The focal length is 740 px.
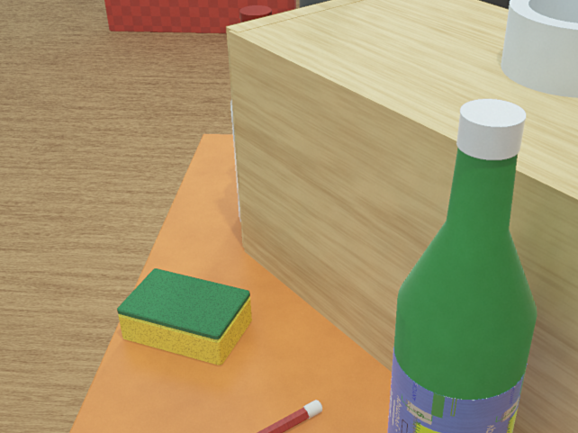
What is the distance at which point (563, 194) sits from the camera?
410mm

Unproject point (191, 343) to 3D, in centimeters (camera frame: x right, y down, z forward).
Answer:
(-8.3, 10.8, 63.0)

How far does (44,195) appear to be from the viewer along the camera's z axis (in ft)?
6.76

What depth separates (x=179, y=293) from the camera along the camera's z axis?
660 mm

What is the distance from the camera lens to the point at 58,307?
65.15 inches

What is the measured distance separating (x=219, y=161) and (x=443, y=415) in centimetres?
58.7

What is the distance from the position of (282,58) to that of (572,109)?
0.736ft

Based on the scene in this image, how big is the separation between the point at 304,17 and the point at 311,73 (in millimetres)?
125

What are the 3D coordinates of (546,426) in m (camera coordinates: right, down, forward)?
(0.172, 0.140, 0.486)

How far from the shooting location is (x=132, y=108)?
8.283 ft

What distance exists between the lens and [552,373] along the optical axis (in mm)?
465

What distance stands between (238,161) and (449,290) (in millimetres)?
375

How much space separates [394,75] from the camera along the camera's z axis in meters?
0.56

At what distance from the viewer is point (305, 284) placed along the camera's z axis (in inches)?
27.14

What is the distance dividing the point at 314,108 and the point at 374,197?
0.281ft

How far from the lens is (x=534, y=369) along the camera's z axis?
0.48m

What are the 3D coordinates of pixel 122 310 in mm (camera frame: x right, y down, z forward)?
(-143, 81, 643)

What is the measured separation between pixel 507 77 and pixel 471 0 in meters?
0.19
